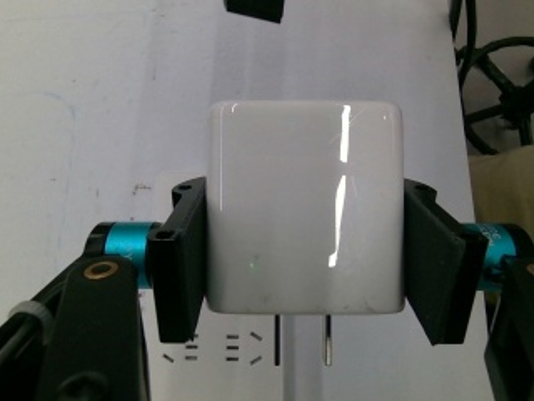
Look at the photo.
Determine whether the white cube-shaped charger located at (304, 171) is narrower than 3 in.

yep

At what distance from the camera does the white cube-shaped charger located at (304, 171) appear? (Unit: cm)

approximately 7.5 cm

